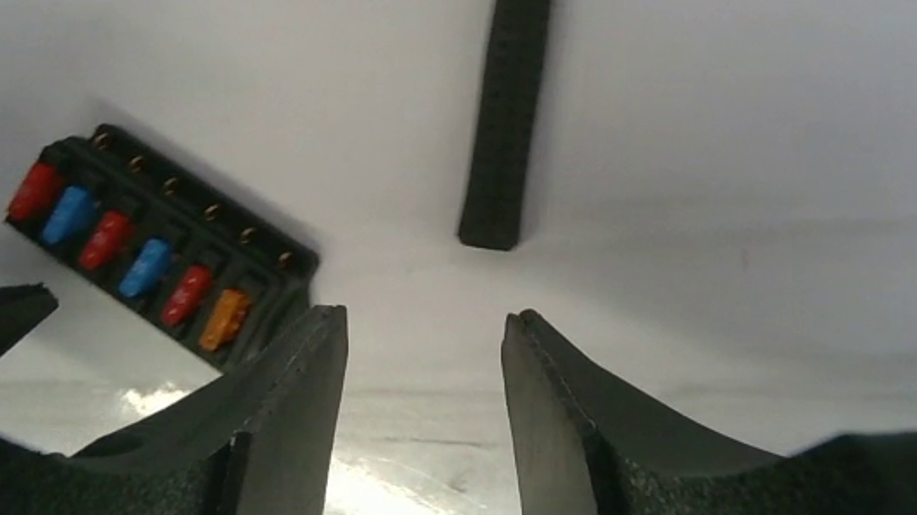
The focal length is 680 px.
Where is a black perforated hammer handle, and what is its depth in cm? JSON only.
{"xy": [522, 11], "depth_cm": 21.0}
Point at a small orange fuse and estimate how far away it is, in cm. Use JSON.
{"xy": [233, 304], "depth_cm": 21.8}
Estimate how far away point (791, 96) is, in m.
0.212
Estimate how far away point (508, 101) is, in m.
0.212
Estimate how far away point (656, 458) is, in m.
0.068
